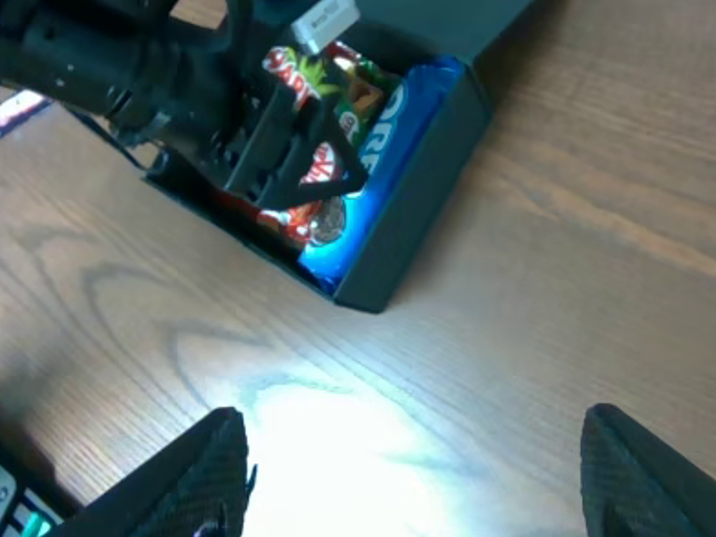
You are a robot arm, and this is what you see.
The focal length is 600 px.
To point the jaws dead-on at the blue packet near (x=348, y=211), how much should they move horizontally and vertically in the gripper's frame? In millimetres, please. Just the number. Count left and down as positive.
40, 81
